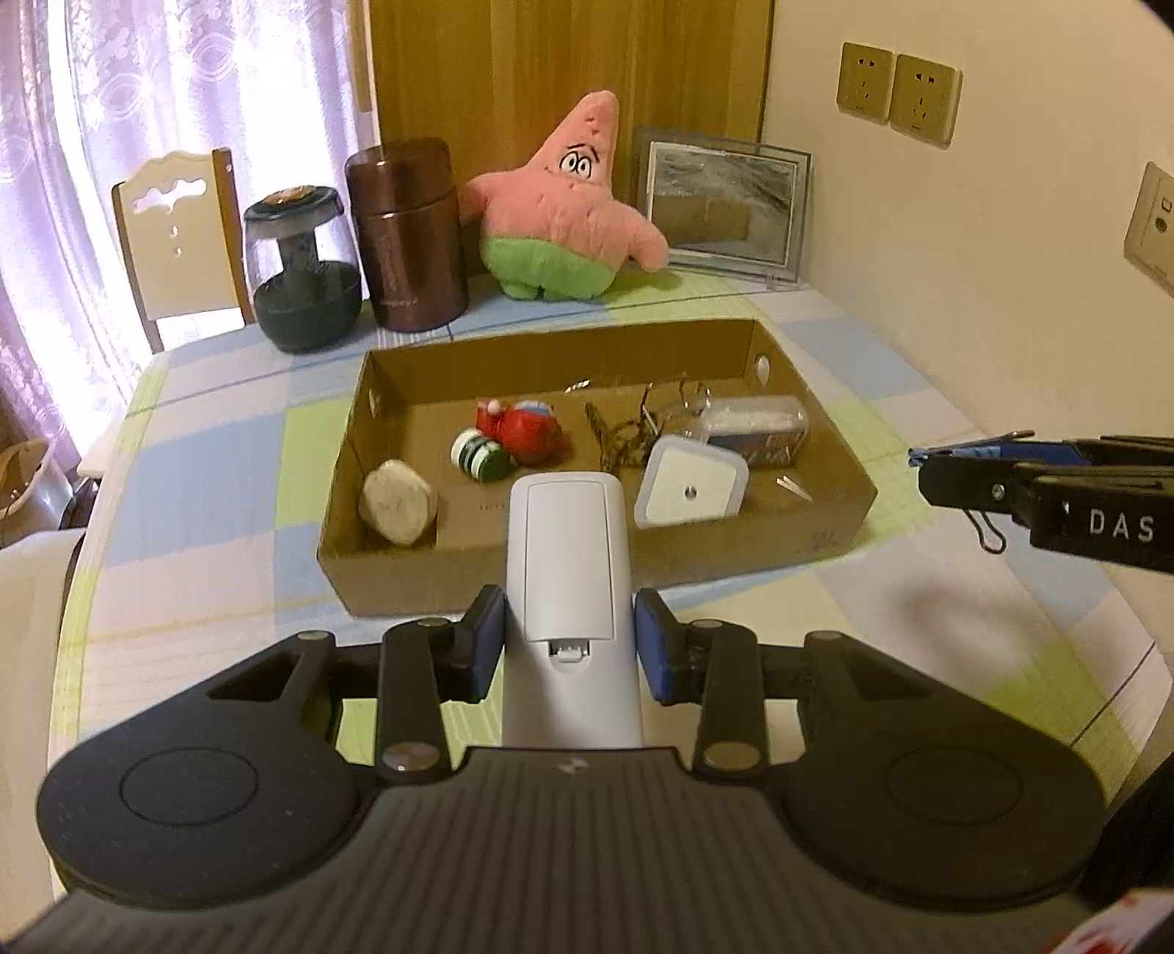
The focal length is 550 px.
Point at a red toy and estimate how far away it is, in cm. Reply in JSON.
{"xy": [527, 428], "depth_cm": 38.0}
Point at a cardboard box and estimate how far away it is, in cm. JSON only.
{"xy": [417, 395], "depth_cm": 45.4}
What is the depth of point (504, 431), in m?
0.387
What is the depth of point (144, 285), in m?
0.963
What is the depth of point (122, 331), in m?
1.100
